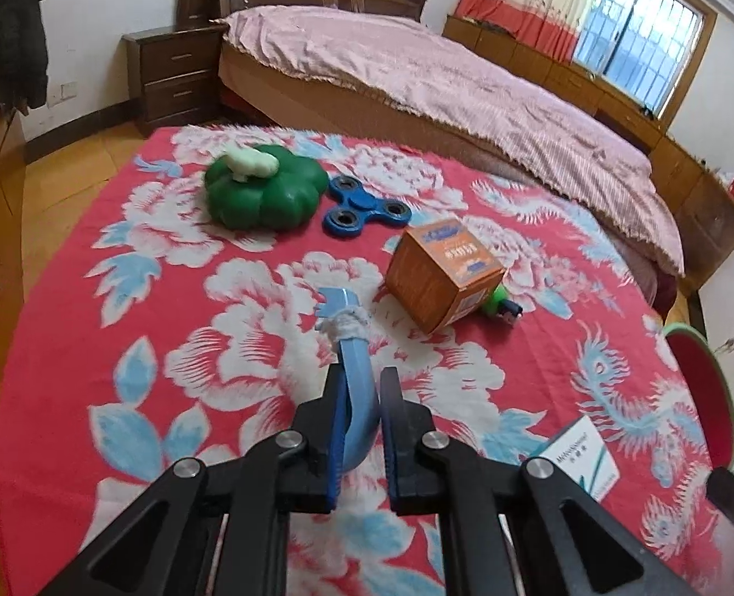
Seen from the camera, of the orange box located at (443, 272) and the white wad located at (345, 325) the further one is the orange box.
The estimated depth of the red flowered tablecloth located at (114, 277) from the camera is 16.7 centimetres.
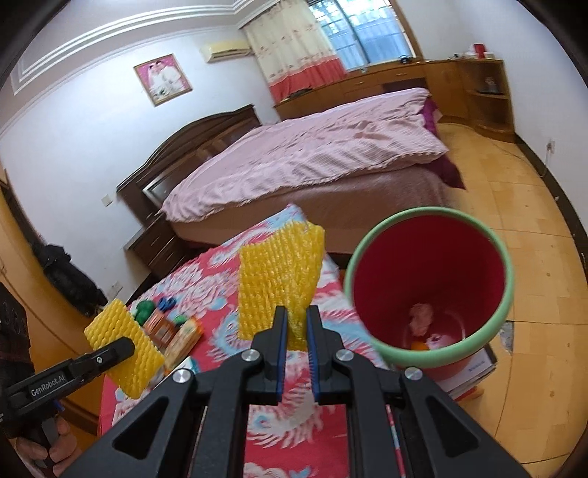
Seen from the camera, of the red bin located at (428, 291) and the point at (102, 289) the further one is the point at (102, 289).
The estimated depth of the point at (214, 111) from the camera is 225.1 centimetres.
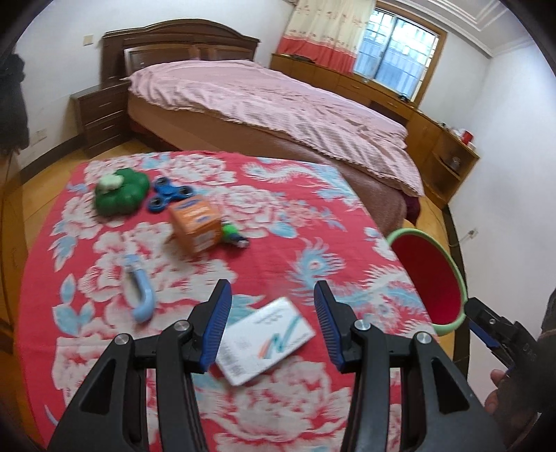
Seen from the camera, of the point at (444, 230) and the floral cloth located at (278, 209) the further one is the point at (444, 230).
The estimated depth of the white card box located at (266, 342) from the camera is 16.6 centimetres.
